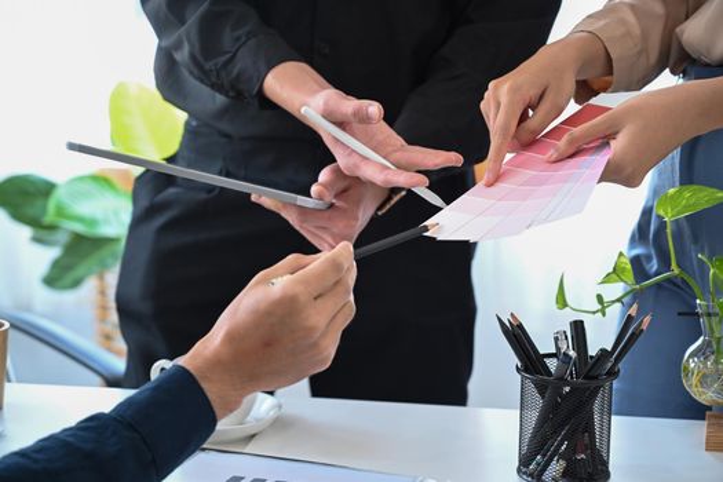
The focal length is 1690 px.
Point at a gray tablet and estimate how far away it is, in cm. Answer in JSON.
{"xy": [201, 175], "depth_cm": 153.5}
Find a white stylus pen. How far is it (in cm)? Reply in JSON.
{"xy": [364, 150], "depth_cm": 160.9}
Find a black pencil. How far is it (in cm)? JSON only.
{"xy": [393, 240], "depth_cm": 141.2}
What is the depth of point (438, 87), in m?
1.916
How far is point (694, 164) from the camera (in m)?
1.612
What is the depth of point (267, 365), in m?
1.311
